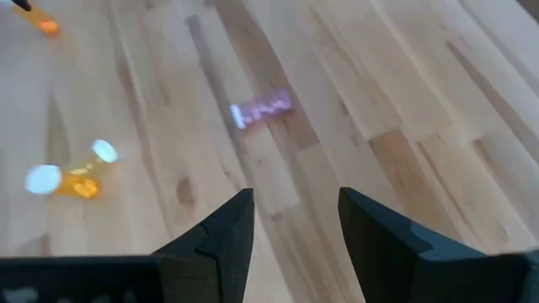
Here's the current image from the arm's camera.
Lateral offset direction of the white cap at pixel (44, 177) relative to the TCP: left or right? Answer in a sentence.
From the hand's current position, the white cap at pixel (44, 177) is to the left.
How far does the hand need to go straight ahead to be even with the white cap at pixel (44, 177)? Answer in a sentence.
Counting only the direction the gripper points, the white cap at pixel (44, 177) is ahead of the jaw tips by 12.5 centimetres.
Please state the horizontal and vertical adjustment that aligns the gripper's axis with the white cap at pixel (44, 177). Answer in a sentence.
The in-plane displacement from the gripper axis to the white cap at pixel (44, 177) amounts to 22.0 centimetres to the left and 5.2 centimetres down.
